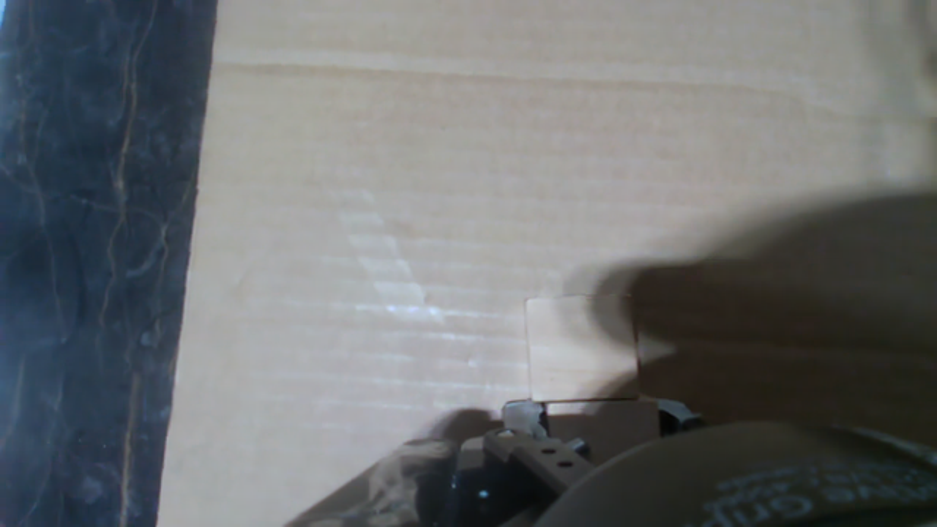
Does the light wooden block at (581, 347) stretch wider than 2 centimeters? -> Yes.
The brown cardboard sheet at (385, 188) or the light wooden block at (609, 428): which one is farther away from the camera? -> Farther: the brown cardboard sheet
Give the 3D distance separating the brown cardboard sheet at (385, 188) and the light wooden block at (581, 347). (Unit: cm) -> Close to 8.6 centimeters.
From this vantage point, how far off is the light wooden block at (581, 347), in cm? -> The depth is 20.9 centimeters.
